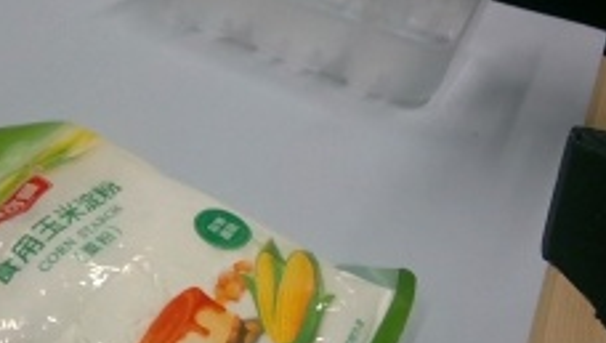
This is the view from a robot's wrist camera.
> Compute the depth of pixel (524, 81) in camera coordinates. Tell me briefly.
I'd say 45.5 cm.
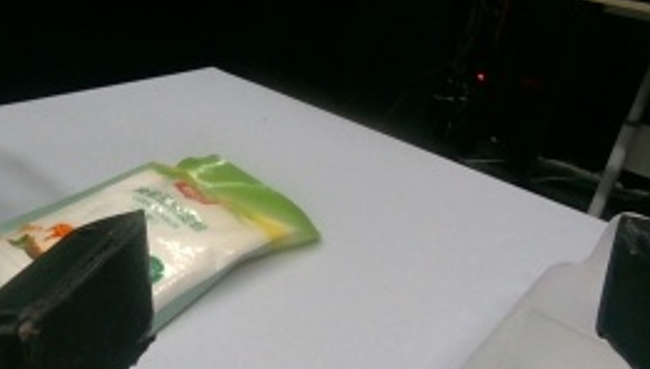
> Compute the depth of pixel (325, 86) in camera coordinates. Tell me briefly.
I'd say 171.1 cm.
